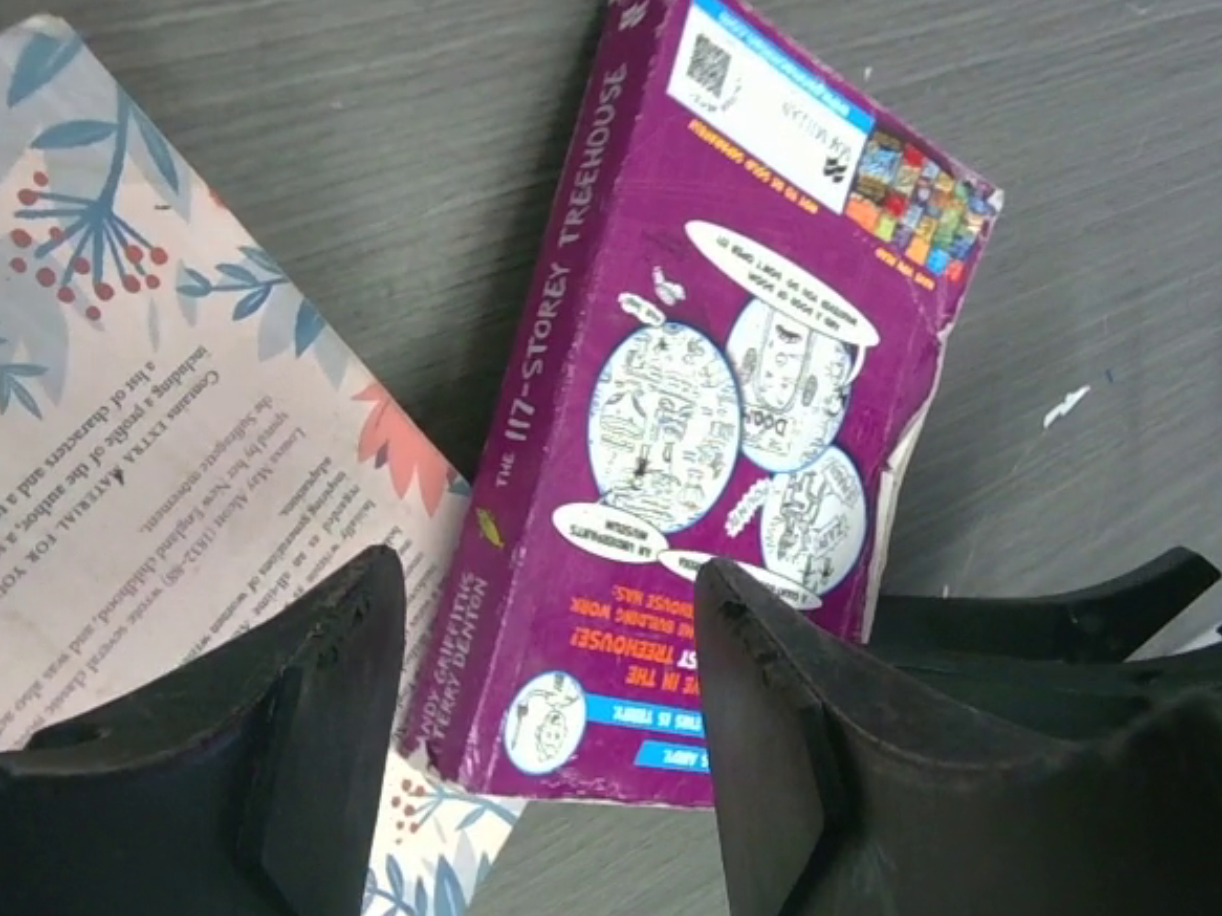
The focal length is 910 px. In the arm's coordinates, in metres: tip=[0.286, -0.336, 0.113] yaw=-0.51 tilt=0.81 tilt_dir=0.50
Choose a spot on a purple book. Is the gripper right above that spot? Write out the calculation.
Purple book: at (766, 229)
Going straight down, the gripper lands at: (408, 479)
Offset right in the picture ≈ 0.096 m
Offset up in the picture ≈ 0.056 m
Picture right, in the arm's axes = (cos(yaw), sin(yaw)) = (cos(-0.51), sin(-0.51)) = (0.873, -0.488)
Picture up, in the arm's axes = (-sin(yaw), cos(yaw)) = (0.488, 0.873)
Move = offset right × picture right + offset up × picture up = 0.096 × (0.873, -0.488) + 0.056 × (0.488, 0.873) = (0.111, 0.002) m
Goal = tip + move = (0.286, -0.336) + (0.111, 0.002) = (0.397, -0.334) m
Distance to move = √(0.111² + 0.002²) = 0.111 m
Lined up (within 0.02 m)? 0.111 ≥ 0.02, so no
